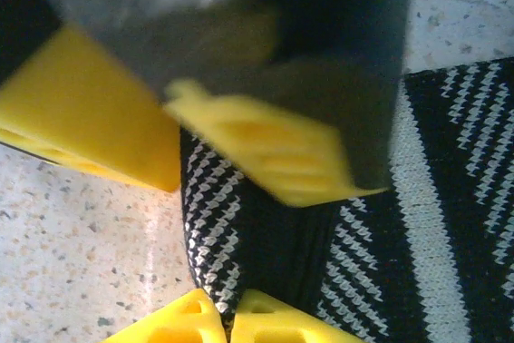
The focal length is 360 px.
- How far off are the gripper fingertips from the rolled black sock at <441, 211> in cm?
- 6.8 centimeters
